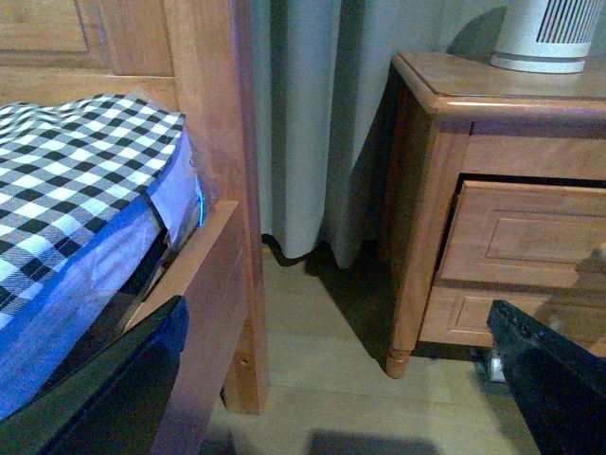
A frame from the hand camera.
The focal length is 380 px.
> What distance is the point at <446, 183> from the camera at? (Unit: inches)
17.8 in
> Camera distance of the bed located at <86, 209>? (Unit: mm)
220 mm
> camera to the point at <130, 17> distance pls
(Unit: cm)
31.8 cm
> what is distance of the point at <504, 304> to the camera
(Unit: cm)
9.7 cm
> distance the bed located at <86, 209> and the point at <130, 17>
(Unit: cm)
19.7 cm
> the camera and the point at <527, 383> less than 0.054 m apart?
no
